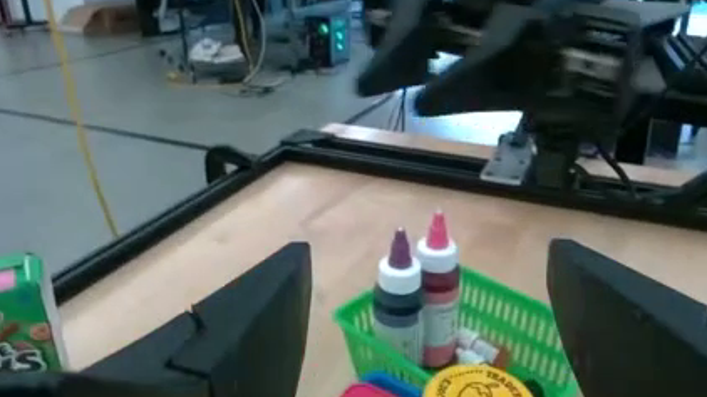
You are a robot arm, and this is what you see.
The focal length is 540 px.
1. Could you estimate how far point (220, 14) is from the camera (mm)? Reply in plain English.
Point (220, 14) sits about 5305 millimeters away.
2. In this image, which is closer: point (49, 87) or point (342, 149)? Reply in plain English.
Point (342, 149) is closer.
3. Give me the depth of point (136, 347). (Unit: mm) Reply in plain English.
Around 67 millimeters.
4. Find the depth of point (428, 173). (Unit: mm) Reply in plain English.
Around 692 millimeters.
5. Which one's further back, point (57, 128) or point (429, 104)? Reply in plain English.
Point (57, 128) is the farther one.
